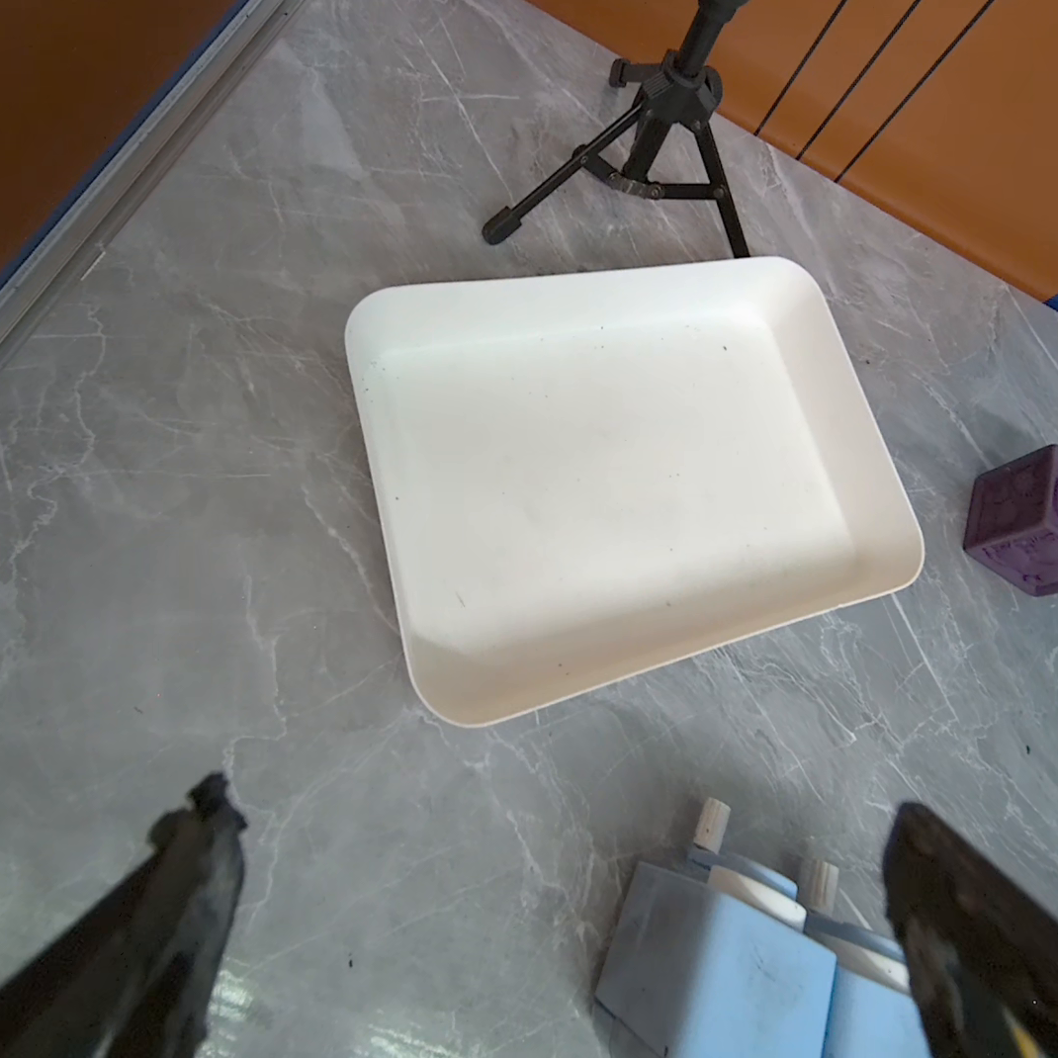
Shooting from very close at one fixed distance, which of the white tray seen at <639, 492> or the dark purple block seen at <1048, 513> would need more photos stitched together to cover all of it?
Answer: The white tray.
Would the claim that the white tray seen at <639, 492> is larger than the dark purple block seen at <1048, 513> be incorrect for the real objects?
Answer: No.
